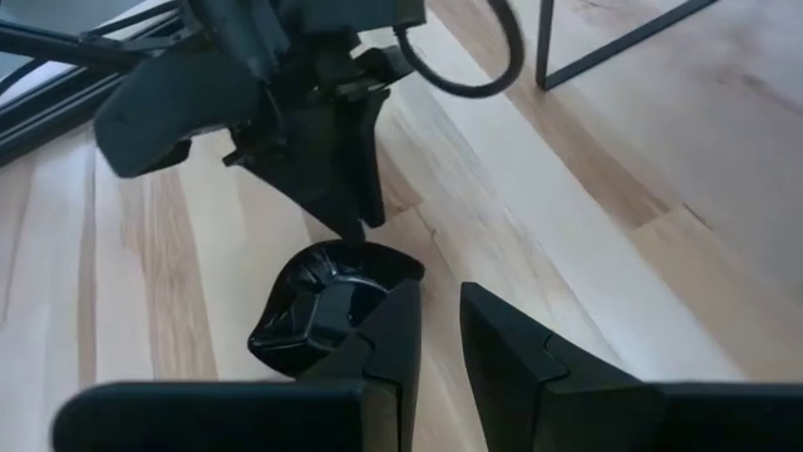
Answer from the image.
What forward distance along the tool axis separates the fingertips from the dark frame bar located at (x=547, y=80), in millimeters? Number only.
220
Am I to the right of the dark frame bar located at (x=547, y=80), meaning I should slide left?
no
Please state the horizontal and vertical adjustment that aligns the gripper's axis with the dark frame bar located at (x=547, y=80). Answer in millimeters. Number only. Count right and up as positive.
[95, 51]
